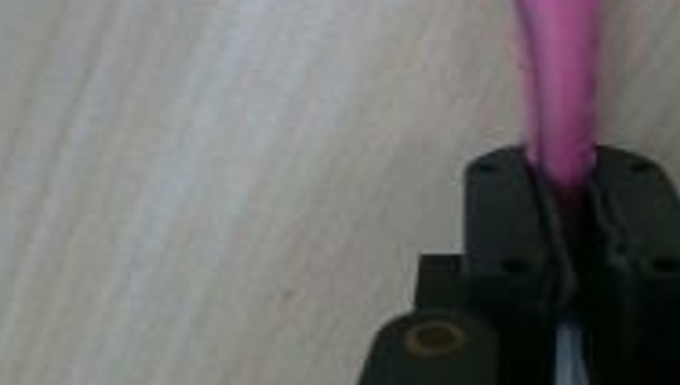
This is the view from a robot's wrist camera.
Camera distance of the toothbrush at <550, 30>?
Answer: It's 82 millimeters away.
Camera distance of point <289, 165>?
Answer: It's 122 millimeters away.
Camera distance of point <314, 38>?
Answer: It's 114 millimeters away.
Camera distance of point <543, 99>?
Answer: It's 86 millimeters away.
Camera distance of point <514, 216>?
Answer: It's 81 millimeters away.
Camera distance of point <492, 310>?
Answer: It's 74 millimeters away.
